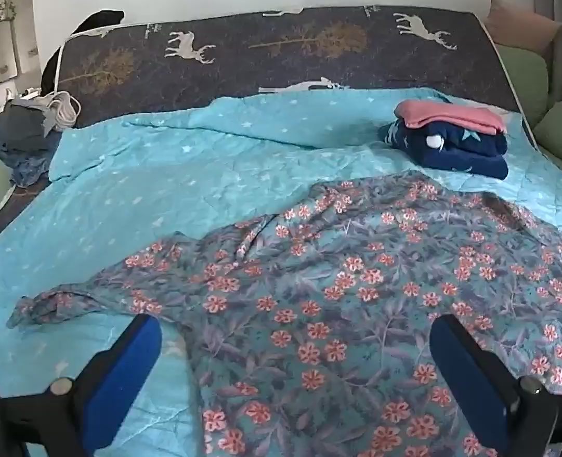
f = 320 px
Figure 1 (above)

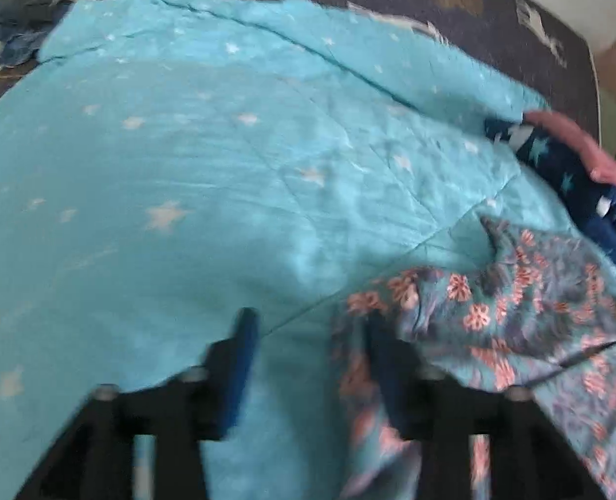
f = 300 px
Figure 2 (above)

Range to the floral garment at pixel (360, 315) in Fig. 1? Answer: 26.6 centimeters
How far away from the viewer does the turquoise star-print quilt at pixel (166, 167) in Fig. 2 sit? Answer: 19.0 centimeters
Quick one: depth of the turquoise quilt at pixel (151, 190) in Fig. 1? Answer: 58.0 centimeters
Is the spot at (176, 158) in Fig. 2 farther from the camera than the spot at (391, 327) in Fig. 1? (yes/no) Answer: no
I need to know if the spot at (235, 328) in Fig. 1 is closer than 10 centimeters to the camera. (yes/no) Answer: no
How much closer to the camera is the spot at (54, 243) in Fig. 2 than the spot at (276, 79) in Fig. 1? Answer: 87.3 centimeters
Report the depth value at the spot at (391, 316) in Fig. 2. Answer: 13.7 centimeters
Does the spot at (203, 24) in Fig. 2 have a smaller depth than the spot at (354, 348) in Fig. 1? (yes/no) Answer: no
